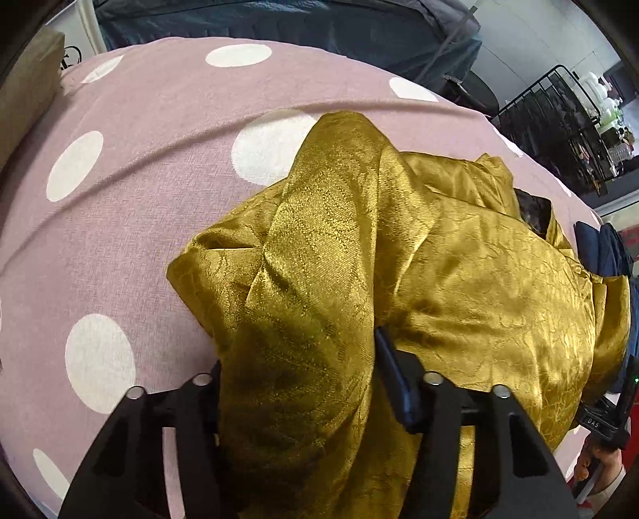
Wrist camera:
[INFO] the shiny gold patterned garment at (x=459, y=260) depth value: 0.126 m.
[INFO] larger camera distance pixel (x=221, y=341) or pixel (x=304, y=399): Pixel (x=221, y=341).
[INFO] pixel (x=448, y=301) observed depth: 0.119 m.
[INFO] depth to pixel (x=398, y=106): 0.180 m.
[INFO] pixel (x=294, y=339) depth value: 0.078 m.
[INFO] distant one of pixel (x=280, y=269), pixel (x=504, y=154): Pixel (x=504, y=154).
